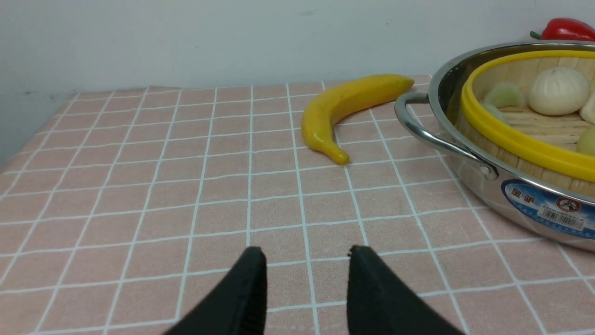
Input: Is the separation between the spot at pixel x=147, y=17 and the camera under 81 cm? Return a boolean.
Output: True
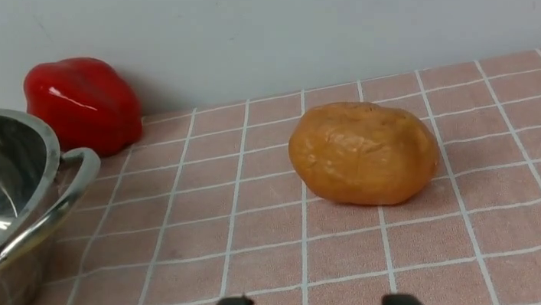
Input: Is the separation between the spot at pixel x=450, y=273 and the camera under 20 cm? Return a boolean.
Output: False
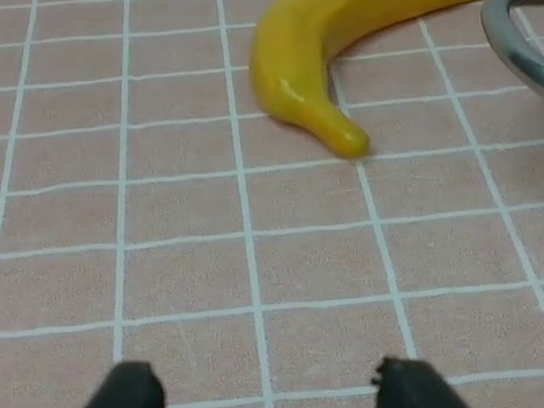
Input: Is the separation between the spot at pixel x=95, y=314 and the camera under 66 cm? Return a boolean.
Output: True
